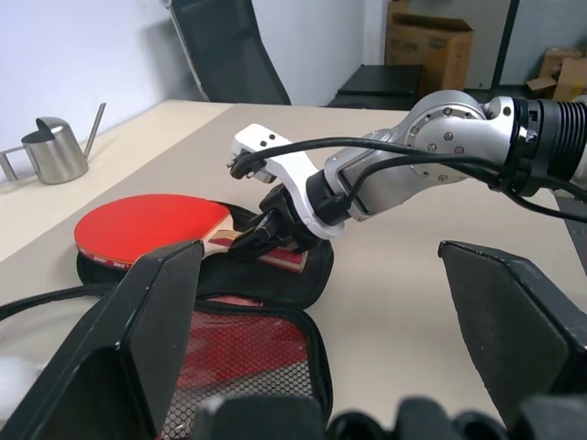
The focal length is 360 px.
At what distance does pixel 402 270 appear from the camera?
342 millimetres

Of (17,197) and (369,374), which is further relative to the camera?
(17,197)

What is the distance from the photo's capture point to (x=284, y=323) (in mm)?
295

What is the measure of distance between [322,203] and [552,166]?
0.508ft

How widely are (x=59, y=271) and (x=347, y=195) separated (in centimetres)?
31.0

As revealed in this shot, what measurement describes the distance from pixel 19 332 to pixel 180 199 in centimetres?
20.1

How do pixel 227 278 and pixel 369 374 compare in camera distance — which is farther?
pixel 227 278

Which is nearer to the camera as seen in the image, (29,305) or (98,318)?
(98,318)

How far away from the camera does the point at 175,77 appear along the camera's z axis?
35.31 inches

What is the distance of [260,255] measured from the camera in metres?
0.332

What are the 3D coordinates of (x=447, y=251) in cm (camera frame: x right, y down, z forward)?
(4.3, 0.9, 10.2)

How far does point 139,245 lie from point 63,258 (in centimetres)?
10.8

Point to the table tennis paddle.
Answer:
(151, 227)

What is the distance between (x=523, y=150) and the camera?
22.5 centimetres

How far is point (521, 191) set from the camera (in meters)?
0.240

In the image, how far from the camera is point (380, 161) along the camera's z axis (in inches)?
9.85

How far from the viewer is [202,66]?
857 mm

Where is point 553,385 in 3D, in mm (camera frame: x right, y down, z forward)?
(45, 28, 62)
